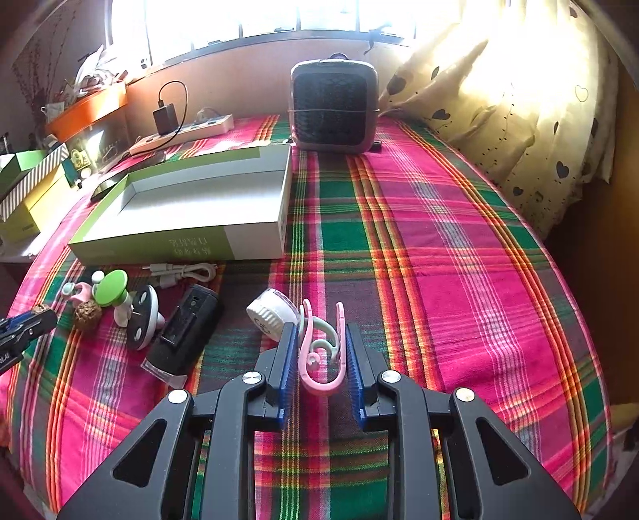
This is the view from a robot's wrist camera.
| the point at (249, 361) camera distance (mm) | 133 |
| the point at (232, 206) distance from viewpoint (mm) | 231 |
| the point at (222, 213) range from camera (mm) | 224 |
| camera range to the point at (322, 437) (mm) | 104 |
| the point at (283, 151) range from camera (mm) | 254 |
